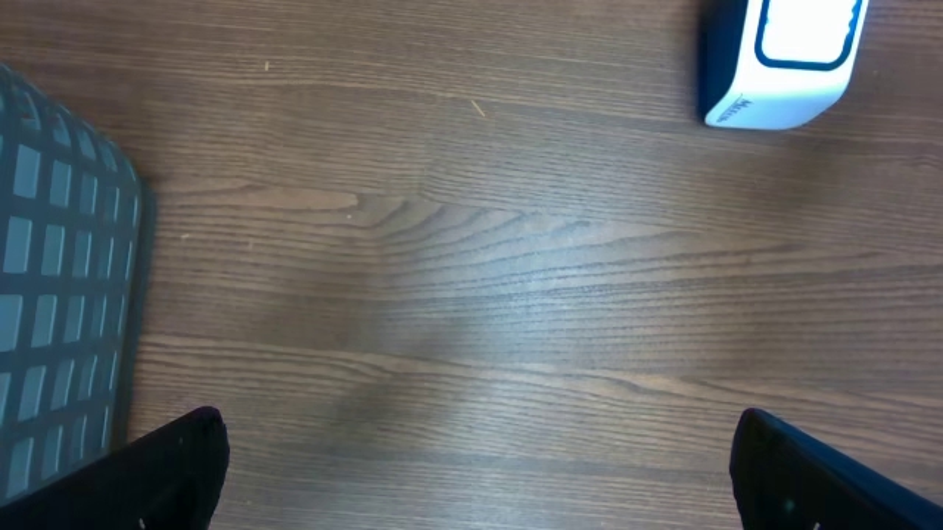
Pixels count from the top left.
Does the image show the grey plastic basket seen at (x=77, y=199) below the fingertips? No.
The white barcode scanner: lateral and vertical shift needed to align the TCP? The offset is 221 millimetres to the right and 62 millimetres up.
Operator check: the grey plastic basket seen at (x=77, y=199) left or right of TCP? Hmm, left.
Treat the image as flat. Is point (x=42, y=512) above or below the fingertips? In the image, point (x=42, y=512) is below the fingertips.
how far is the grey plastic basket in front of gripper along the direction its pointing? 190 millimetres in the pointing direction.
